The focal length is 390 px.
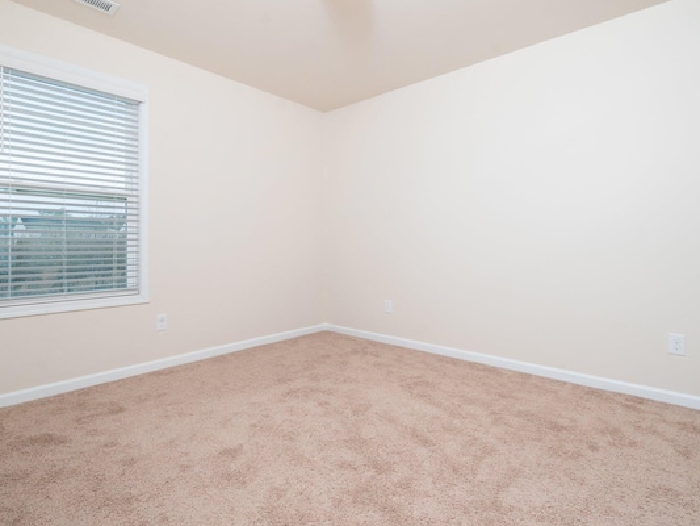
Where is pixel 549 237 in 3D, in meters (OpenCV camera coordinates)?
(1.48, -0.19, 2.86)

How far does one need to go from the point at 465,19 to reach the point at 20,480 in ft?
11.1

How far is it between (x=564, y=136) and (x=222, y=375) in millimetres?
3058

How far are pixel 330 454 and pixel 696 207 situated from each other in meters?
2.53

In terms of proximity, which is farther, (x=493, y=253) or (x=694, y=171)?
(x=493, y=253)

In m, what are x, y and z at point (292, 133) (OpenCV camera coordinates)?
(-0.61, -1.37, 4.01)

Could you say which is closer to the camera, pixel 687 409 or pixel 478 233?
pixel 687 409

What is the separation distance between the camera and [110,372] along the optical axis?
2.77 metres

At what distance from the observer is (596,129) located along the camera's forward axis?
2.61 meters

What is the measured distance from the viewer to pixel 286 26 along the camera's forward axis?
256 centimetres

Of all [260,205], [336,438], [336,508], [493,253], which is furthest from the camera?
[260,205]

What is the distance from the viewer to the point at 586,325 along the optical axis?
2.72m

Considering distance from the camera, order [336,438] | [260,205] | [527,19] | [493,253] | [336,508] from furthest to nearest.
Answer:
[260,205] → [493,253] → [527,19] → [336,438] → [336,508]

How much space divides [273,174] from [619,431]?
3.33m

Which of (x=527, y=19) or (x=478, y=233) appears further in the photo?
(x=478, y=233)

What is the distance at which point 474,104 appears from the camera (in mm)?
3180

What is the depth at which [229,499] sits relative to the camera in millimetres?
1528

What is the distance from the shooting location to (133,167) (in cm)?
291

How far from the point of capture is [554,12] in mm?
2413

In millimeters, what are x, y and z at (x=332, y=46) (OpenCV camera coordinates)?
(-129, -1625, 2820)

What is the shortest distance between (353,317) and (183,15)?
9.91 feet

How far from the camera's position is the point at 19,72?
235 cm

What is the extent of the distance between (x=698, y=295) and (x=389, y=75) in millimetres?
2727
